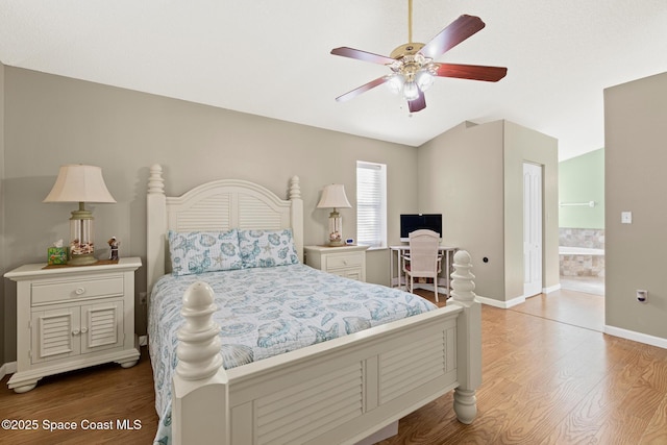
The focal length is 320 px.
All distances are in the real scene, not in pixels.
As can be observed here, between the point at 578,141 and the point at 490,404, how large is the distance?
5395mm

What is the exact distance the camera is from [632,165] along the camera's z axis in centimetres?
301

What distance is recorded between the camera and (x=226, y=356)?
1.17 meters

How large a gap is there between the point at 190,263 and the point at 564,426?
2.75 metres

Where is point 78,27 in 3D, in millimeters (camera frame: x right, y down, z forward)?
(-1721, -1316, 2148)

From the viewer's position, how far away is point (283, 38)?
8.02 feet

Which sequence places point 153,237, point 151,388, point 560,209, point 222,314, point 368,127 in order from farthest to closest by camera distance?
point 560,209 > point 368,127 > point 153,237 > point 151,388 > point 222,314

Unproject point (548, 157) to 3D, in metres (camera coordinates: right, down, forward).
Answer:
(3.24, -0.97, 4.78)

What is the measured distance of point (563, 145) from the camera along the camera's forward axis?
5.59 meters

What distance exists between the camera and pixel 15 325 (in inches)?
96.3

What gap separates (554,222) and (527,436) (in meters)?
4.14

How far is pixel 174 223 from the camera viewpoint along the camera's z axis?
2.98m

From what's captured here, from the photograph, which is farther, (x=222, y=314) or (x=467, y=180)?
(x=467, y=180)

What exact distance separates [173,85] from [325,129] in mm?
1842

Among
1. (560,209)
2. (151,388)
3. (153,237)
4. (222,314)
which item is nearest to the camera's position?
(222,314)

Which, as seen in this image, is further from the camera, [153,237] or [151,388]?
[153,237]

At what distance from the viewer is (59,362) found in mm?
2242

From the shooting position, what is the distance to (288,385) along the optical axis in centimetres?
121

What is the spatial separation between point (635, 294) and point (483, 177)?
77.9 inches

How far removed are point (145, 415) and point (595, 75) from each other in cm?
482

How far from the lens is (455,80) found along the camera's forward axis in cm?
335

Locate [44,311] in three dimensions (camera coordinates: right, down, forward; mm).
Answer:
(-1996, 611, 2195)

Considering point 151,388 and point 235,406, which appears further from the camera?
point 151,388
